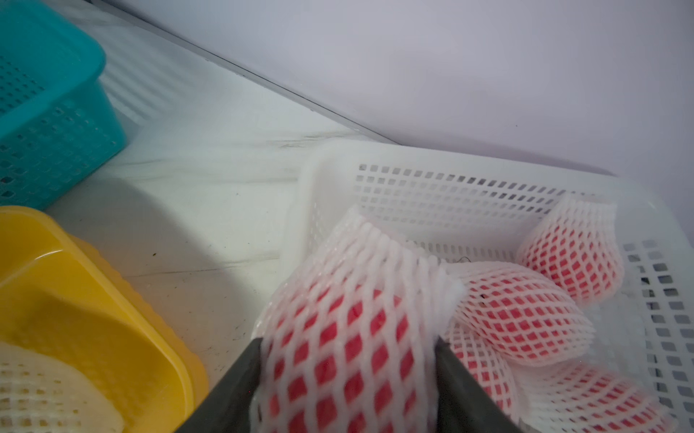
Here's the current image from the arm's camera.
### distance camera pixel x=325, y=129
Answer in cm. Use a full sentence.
Pixel x=325, y=129 has a depth from the camera of 33.9 centimetres.

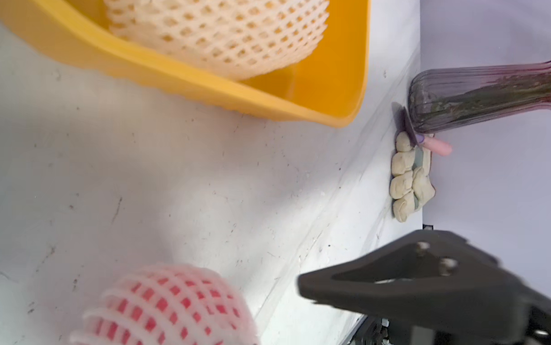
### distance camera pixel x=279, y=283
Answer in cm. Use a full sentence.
Pixel x=279, y=283 has a depth from the camera of 27.5 centimetres.

